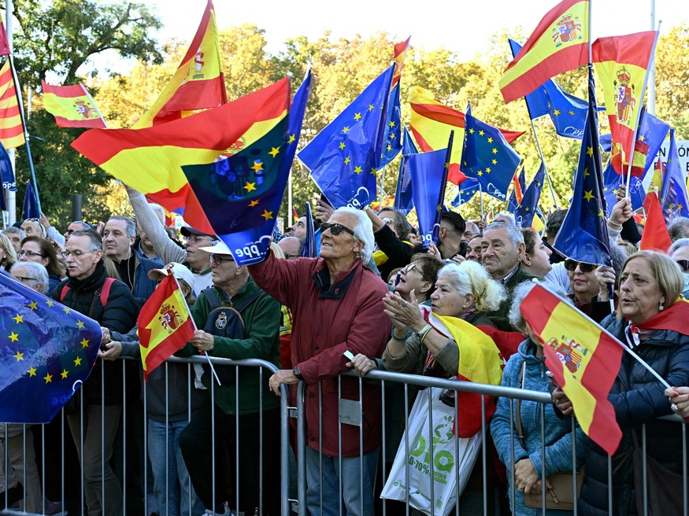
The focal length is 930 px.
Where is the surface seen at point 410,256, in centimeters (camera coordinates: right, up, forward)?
(52, 2, 726)

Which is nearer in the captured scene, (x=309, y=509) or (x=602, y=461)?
(x=602, y=461)

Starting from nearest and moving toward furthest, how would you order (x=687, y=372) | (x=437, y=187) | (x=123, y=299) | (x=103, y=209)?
(x=687, y=372) < (x=123, y=299) < (x=437, y=187) < (x=103, y=209)

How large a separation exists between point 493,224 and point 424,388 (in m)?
1.40

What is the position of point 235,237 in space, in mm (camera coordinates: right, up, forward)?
(-573, 106, 4902)

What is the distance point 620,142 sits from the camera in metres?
6.51

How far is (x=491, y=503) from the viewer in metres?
4.90

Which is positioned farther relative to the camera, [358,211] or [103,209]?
[103,209]

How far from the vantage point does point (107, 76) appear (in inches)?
1132

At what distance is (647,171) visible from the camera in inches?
363

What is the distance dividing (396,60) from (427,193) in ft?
5.13

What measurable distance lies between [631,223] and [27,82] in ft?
74.2

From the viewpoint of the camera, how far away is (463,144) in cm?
995

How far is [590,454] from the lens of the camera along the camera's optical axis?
4162mm

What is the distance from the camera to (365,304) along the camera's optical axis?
5254 millimetres

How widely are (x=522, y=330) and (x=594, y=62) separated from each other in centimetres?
321

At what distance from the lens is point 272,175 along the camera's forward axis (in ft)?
16.2

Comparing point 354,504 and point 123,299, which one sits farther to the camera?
point 123,299

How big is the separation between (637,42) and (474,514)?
3766 mm

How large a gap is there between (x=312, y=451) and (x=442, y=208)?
112 inches

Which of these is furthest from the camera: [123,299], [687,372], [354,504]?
[123,299]

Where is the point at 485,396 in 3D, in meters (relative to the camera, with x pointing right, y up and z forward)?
(0.70, -0.69, 4.63)

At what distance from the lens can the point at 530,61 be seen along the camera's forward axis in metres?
7.13
